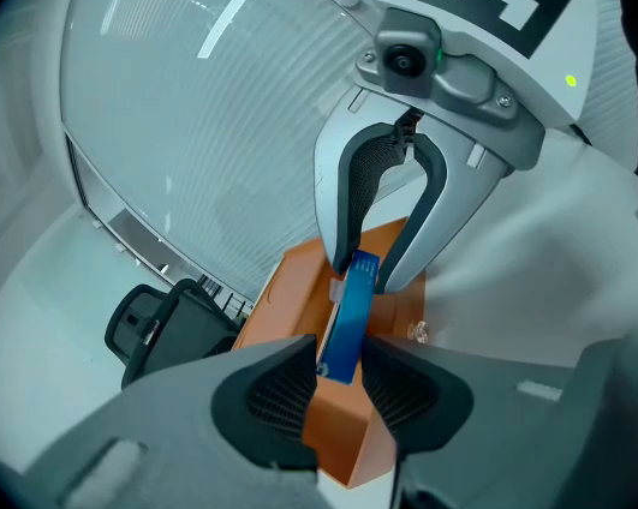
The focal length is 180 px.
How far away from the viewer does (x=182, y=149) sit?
1.405 ft

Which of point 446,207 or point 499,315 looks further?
point 499,315

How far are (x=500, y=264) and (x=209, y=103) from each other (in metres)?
0.622

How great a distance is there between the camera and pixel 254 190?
0.487 metres

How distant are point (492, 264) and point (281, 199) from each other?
0.479 meters

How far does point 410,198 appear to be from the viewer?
1.064ft

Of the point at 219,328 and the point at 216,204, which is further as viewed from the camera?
the point at 219,328

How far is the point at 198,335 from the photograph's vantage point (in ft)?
2.193

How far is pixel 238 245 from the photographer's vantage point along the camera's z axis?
2.219ft

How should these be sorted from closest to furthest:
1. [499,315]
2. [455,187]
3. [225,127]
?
1. [455,187]
2. [499,315]
3. [225,127]

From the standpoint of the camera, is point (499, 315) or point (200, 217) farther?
point (200, 217)

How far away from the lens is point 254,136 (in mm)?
376

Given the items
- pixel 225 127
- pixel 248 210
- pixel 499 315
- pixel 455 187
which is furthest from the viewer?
pixel 248 210

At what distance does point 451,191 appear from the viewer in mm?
86

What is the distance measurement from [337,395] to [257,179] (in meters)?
0.494

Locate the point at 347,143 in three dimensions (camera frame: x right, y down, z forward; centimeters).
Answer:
(1.8, -7.2, 10.5)

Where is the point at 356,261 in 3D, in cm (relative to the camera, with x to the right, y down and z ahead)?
(2.6, 0.5, 12.4)

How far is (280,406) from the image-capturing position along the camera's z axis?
2.04 inches

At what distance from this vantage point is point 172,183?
1.722ft

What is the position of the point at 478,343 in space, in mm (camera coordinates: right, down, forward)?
(144, 84, 121)

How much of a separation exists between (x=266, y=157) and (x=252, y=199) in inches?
5.55

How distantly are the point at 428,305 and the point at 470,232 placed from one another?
0.111 m

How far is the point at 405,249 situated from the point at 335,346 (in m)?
0.069
